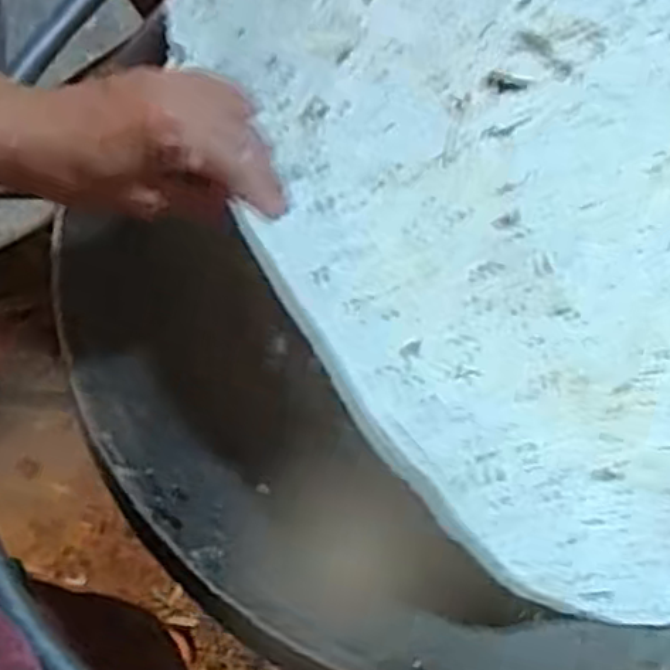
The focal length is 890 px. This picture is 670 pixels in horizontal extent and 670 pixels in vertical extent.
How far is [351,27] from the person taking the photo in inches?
24.20

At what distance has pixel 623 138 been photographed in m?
0.580

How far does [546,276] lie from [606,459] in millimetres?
120

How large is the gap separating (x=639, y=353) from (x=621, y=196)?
108 millimetres

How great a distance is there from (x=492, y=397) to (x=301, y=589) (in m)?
0.150

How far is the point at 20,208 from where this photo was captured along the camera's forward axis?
0.885 metres

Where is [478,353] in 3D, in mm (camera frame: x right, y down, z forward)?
(85, 12, 513)

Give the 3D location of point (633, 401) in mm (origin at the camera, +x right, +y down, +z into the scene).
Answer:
(176, 39, 501)

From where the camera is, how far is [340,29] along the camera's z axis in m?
0.613

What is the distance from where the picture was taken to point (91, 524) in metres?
1.403

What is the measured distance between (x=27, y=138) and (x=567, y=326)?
300mm

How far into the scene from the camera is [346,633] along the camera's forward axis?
46.4cm

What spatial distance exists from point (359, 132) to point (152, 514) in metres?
0.264

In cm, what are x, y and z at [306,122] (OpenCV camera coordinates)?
(-1.4, -12.9, 57.2)

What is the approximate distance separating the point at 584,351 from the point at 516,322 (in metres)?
0.044

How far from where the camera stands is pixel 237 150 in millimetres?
458

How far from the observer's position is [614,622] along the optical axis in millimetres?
448

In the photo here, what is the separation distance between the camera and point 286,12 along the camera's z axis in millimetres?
608
